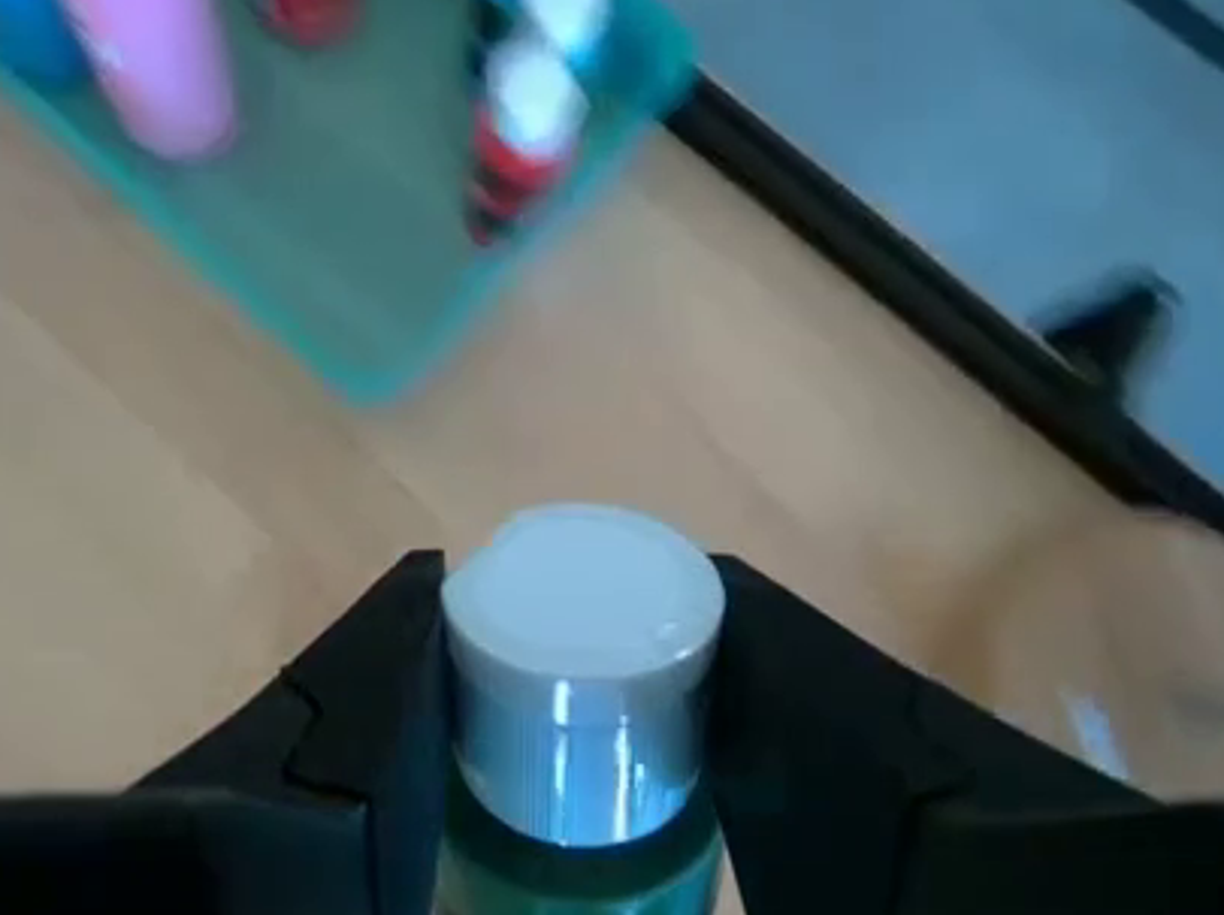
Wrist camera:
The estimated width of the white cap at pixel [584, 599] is 2.2 centimeters.
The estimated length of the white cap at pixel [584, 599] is 3.3 centimeters.
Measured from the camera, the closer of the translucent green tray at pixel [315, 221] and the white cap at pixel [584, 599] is the white cap.
